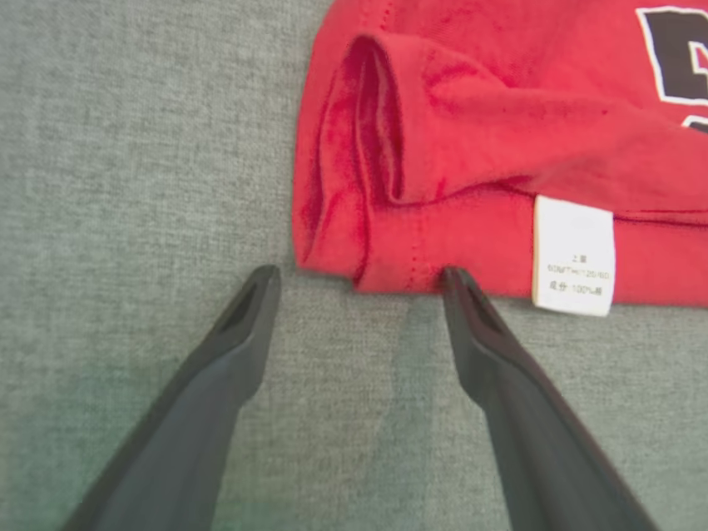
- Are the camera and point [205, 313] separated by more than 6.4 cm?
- yes
